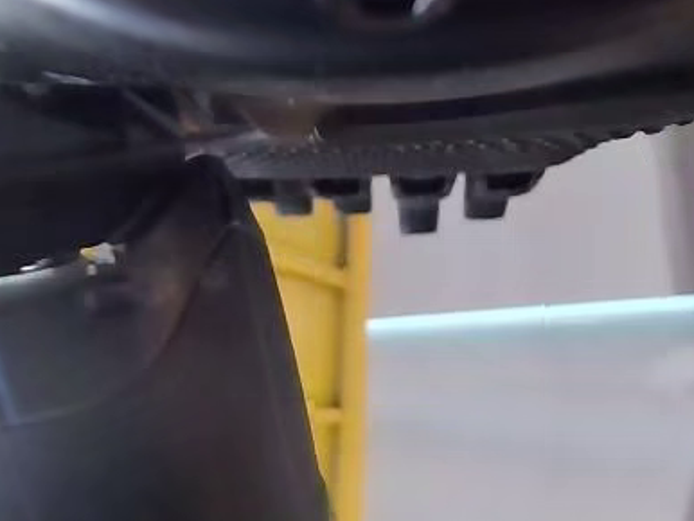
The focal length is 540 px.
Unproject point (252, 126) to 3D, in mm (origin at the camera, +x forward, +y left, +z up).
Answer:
(72, 13, 18)

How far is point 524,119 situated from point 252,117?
1.33 inches

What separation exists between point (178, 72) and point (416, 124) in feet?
0.101

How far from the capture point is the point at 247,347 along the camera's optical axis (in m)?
0.071

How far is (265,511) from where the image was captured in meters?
0.072

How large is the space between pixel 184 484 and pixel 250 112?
0.146 ft

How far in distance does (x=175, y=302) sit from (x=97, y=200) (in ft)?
0.053

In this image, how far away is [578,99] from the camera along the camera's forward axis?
2.52 inches

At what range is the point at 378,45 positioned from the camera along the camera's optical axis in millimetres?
56

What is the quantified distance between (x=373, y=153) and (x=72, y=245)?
45 millimetres

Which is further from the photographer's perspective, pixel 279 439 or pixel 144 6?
pixel 279 439

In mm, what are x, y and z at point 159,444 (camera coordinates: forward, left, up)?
(58, 20, -20)

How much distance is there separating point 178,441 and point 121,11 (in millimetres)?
45

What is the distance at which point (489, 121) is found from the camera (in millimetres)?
69

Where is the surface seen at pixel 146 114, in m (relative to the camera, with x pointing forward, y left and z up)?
(0.063, 0.024, 0.017)

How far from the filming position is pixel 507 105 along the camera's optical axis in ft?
0.216

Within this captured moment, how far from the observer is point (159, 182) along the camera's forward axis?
67 millimetres

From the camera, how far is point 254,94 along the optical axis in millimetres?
62

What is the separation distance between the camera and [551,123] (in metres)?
0.068
